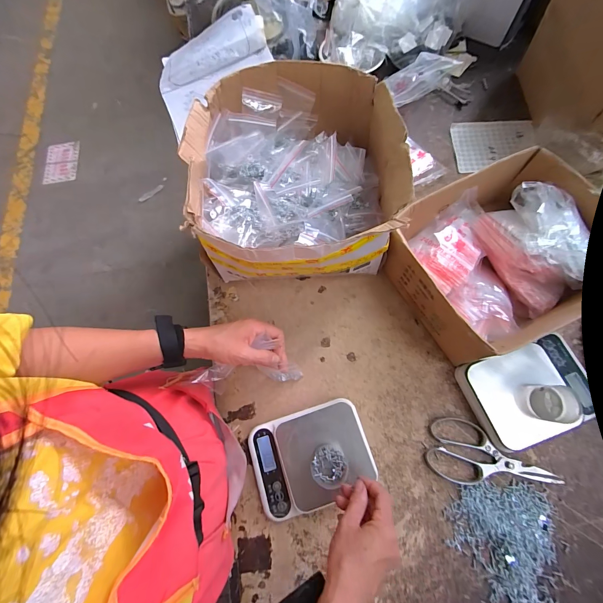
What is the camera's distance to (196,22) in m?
0.900

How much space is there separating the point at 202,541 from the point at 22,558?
25.4 centimetres

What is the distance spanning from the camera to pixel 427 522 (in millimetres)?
463

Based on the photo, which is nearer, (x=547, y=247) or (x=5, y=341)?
(x=5, y=341)

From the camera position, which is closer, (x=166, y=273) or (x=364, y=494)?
(x=364, y=494)

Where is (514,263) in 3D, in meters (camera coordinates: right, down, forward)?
(0.365, -0.065, 0.501)

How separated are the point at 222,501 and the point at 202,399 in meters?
0.146

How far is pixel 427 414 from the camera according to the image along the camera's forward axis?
20.06 inches

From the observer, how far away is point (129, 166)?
78.38 inches

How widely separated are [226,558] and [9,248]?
2358mm

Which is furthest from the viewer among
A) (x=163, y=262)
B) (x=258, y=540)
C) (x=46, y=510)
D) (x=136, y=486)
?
(x=163, y=262)

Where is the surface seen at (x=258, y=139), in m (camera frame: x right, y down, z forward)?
(-0.071, -0.266, 0.480)

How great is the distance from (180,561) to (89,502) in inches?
3.66

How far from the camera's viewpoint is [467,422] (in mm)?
498

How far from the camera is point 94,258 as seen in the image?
1792 millimetres

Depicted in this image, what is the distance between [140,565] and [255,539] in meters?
0.325

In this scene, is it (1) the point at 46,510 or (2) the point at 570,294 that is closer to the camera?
(1) the point at 46,510

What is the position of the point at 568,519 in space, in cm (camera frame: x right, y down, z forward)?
(41.4, 33.9, 45.4)

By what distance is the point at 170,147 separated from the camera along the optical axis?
210.9 centimetres

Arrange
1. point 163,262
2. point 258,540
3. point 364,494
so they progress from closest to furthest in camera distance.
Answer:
point 364,494
point 258,540
point 163,262

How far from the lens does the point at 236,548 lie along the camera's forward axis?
18.59 inches

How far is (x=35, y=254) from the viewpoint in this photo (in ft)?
6.065

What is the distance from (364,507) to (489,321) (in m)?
0.348
